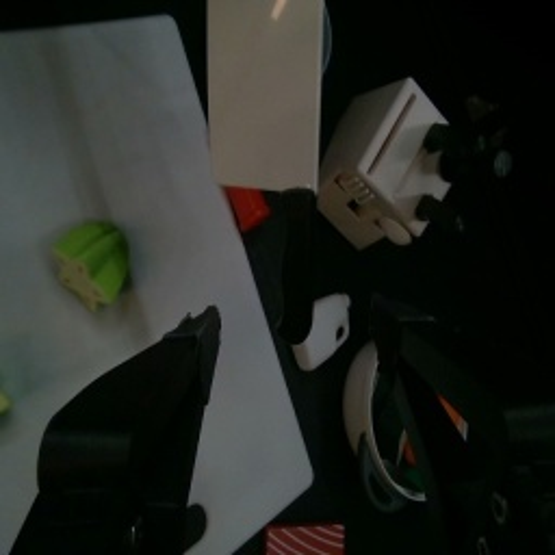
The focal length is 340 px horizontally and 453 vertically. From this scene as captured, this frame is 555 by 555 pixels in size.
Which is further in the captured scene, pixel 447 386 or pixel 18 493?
pixel 18 493

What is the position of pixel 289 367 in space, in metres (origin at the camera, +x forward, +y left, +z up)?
(0.338, -0.010, -0.068)

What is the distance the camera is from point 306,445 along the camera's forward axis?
1.091 feet

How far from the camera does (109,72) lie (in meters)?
0.303

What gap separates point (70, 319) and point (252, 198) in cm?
17.2

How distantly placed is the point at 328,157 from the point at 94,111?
23.9 centimetres

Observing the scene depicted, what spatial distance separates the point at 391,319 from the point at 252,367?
213 mm

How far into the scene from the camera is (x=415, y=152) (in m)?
0.322

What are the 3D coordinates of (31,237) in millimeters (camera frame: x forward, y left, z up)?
(259, 190, 22)

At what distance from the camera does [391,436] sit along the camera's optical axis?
342mm

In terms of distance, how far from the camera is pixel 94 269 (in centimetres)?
25.0

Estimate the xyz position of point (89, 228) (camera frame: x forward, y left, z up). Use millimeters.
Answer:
(266, 149, 28)

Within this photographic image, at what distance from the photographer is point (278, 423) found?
32.2 cm

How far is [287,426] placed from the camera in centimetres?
32.5

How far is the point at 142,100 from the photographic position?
1.025ft

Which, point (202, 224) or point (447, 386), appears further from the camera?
point (202, 224)

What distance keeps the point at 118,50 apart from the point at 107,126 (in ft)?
0.191

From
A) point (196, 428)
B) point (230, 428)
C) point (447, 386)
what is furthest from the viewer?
point (230, 428)

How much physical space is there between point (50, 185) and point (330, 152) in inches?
10.85

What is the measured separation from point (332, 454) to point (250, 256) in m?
0.170

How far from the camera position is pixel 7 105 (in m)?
0.265

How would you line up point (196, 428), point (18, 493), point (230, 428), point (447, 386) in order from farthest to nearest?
point (230, 428) → point (18, 493) → point (196, 428) → point (447, 386)
